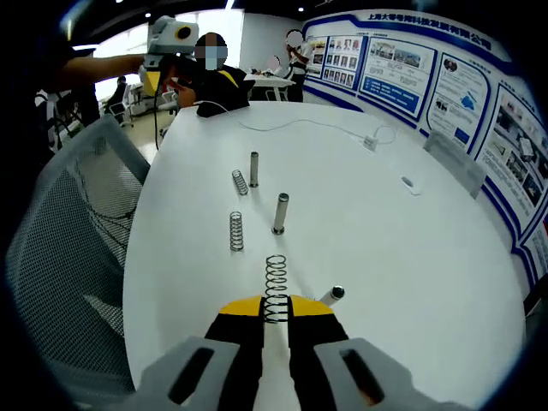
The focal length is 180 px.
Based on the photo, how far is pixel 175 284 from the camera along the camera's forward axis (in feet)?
0.540

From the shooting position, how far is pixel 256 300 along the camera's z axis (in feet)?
0.321

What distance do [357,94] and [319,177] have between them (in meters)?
2.940

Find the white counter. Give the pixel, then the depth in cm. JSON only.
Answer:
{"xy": [411, 256], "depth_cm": 22.4}

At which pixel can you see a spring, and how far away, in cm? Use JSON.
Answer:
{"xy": [276, 279], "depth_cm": 18.6}

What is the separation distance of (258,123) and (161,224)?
0.424 m

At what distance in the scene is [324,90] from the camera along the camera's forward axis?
3020 mm

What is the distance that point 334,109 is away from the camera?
0.839 m

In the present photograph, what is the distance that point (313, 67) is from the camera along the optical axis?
3045 mm

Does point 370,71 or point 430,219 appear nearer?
point 430,219

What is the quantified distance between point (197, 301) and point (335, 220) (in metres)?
0.212

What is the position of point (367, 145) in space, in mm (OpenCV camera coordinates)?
(274, -203, 472)

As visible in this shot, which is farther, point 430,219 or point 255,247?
point 430,219

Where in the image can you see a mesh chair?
[78, 241]

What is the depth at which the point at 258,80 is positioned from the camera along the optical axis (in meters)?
1.747

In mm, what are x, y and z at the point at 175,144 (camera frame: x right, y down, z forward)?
(-255, -172, 382)

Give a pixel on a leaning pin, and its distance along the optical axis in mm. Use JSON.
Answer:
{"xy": [332, 297], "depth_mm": 124}

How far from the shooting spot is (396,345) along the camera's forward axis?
13.2 centimetres

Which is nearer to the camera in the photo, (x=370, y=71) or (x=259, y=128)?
(x=259, y=128)

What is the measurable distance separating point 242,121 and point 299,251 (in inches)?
18.46

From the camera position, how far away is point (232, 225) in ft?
0.755
